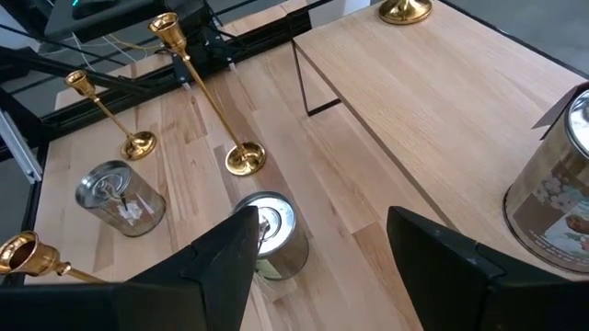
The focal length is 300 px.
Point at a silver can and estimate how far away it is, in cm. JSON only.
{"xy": [115, 194], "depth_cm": 37.9}
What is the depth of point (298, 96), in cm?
56.1
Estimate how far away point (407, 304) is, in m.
0.326
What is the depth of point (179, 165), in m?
0.510
